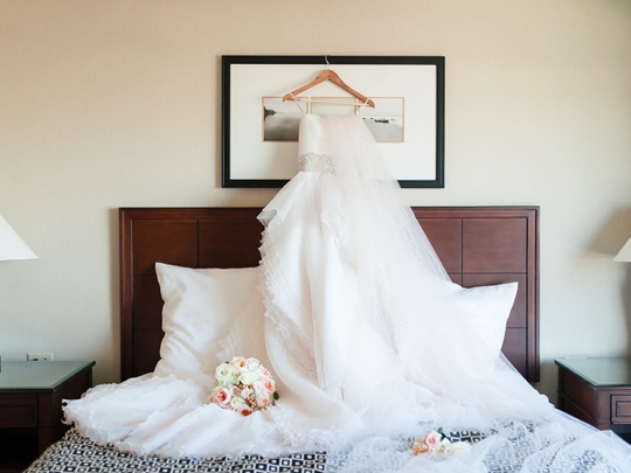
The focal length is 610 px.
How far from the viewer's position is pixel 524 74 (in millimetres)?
2991

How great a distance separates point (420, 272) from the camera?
2521mm

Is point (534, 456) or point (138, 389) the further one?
point (138, 389)

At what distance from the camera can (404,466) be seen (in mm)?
1762

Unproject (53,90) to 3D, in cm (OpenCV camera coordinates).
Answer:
(-128, -72, 306)

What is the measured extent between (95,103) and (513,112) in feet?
6.76

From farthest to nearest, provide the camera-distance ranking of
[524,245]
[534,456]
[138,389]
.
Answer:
[524,245] → [138,389] → [534,456]

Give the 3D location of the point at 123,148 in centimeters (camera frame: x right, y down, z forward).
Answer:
(-94, -43, 306)

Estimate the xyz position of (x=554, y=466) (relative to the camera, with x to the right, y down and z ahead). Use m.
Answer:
(0.71, 0.68, 1.79)

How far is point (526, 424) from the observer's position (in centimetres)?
217

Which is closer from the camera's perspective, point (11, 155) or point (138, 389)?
point (138, 389)

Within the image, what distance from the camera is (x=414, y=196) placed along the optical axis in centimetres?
302

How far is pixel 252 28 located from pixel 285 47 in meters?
0.18

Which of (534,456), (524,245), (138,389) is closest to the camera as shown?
(534,456)

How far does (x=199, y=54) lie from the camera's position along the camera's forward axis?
9.97ft

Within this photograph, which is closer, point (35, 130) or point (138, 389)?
point (138, 389)

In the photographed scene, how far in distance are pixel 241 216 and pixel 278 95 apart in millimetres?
624

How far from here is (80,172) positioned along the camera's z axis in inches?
121

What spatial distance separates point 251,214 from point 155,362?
861mm

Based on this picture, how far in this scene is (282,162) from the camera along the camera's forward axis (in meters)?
3.03

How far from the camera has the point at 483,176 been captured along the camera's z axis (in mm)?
3012

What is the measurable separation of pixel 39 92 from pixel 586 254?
2.82 m

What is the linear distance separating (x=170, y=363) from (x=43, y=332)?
2.77ft
